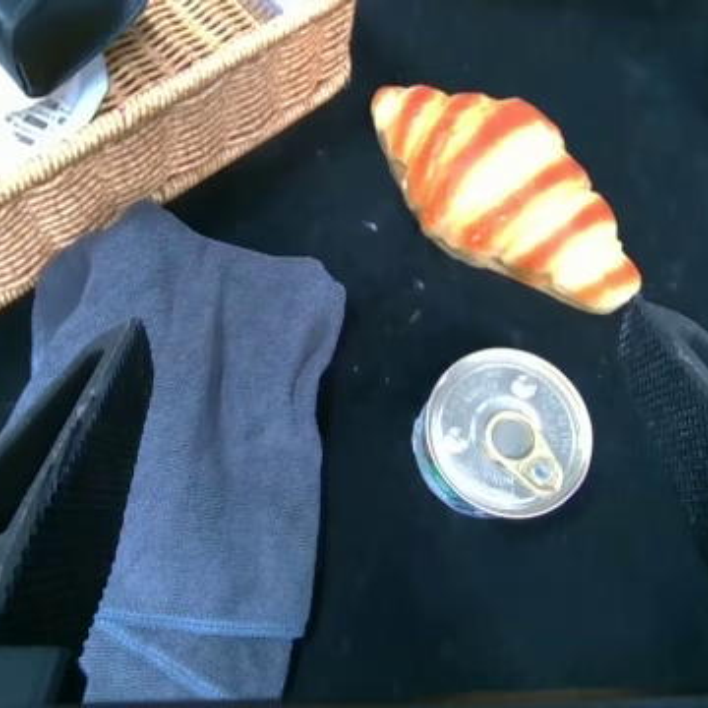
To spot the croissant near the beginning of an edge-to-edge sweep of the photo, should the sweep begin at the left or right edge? right
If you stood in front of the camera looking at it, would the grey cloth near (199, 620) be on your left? no
